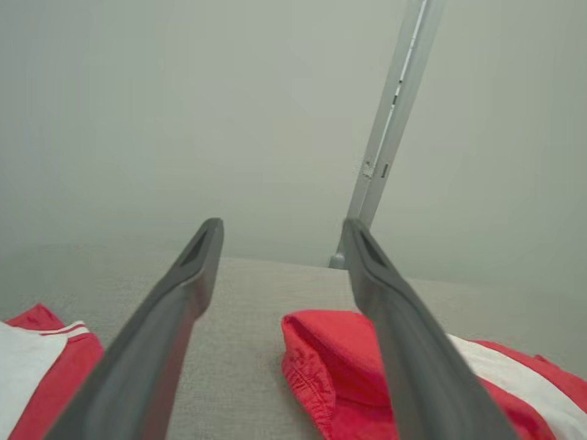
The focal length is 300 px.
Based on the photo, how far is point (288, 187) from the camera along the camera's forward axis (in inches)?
28.93

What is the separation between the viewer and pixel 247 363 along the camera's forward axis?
29.8 cm

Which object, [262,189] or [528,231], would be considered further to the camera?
[528,231]

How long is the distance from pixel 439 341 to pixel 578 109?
3.287 feet

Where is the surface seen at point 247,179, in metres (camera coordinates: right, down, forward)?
(-0.109, -0.098, 0.713)

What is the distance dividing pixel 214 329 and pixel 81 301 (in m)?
0.161

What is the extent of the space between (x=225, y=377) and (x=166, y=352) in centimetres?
24.9

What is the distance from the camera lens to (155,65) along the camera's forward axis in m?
0.589

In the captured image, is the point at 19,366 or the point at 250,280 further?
the point at 250,280

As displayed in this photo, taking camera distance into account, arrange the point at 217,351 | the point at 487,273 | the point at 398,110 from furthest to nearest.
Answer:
the point at 487,273 → the point at 398,110 → the point at 217,351

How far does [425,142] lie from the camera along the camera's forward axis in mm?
736

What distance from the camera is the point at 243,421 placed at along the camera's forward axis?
24.7cm

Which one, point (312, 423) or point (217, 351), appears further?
point (217, 351)

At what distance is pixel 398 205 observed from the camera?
79.6 cm

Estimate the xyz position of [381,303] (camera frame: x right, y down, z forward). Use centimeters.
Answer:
(2.3, 2.2, 8.0)

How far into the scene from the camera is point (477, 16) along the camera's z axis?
638 mm

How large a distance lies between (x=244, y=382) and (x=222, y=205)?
505mm

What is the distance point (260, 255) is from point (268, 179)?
0.208m

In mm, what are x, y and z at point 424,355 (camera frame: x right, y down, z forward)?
(27, 28, 63)

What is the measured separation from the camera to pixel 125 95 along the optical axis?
602 millimetres

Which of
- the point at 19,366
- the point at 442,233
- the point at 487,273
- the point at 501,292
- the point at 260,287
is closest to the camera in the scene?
the point at 19,366

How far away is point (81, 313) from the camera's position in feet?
1.021

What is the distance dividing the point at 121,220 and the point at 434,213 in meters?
0.805
